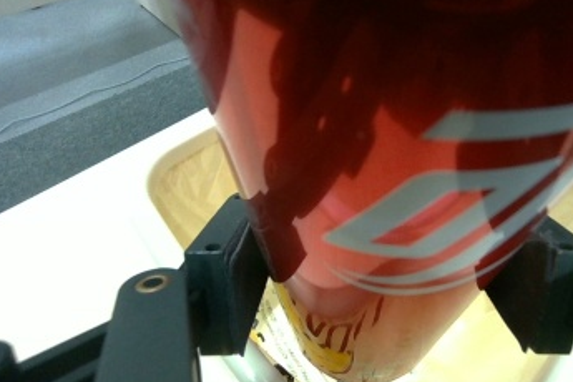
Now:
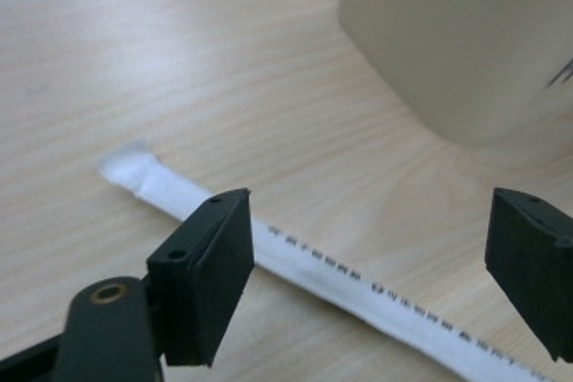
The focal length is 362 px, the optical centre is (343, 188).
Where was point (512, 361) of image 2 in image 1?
out of view
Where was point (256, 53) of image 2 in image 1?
out of view
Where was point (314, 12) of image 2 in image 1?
hidden
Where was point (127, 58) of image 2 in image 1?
out of view
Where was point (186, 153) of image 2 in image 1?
out of view
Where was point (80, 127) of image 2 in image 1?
out of view
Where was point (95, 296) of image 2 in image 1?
on the gripper
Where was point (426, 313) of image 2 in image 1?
out of view
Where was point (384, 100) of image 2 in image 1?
out of view
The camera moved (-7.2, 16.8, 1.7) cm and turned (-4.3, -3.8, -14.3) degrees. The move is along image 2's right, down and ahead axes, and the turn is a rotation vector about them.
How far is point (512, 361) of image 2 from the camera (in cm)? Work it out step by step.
Match in image 1: out of view, so can't triangulate
Estimated depth ≈ 14.1 cm
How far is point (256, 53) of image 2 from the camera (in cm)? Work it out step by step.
Match in image 1: out of view, so can't triangulate
Estimated depth ≈ 21.6 cm
